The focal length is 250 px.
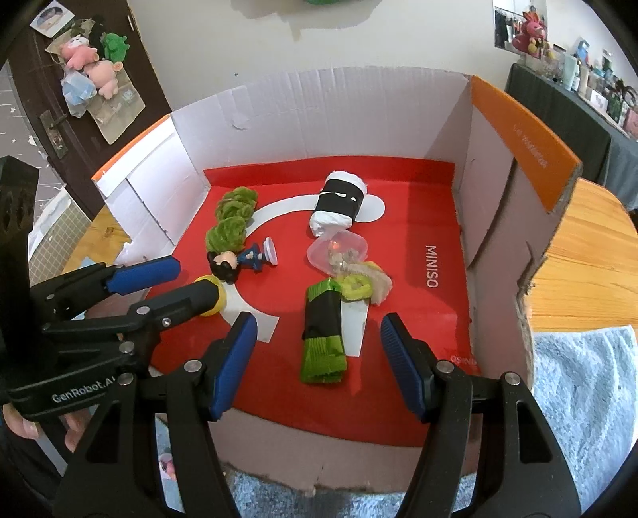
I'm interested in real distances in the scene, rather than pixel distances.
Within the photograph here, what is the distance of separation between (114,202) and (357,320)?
0.21m

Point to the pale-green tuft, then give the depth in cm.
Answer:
[363,285], 14.1 cm

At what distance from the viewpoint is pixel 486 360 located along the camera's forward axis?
0.317 ft

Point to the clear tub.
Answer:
(337, 251)

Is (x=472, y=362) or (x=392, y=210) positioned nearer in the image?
(x=472, y=362)

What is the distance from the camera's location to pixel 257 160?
0.739 ft

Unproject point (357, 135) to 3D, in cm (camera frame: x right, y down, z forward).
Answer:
(3.3, -9.7, 18.4)

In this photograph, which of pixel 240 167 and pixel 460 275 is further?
pixel 240 167

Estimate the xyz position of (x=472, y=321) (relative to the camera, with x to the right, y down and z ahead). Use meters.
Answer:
(0.092, 0.040, 0.122)

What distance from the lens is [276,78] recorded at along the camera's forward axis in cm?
16.0

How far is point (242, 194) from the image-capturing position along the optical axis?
0.674 ft

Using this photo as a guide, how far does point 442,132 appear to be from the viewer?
0.512 ft

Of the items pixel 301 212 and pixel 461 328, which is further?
pixel 301 212

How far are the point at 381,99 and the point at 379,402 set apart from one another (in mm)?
198

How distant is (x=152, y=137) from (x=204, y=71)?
1225mm

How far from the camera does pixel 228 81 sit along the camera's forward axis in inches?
38.69

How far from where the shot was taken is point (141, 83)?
2.825ft

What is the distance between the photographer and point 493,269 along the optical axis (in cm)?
11.2

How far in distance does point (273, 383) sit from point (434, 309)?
0.10 metres
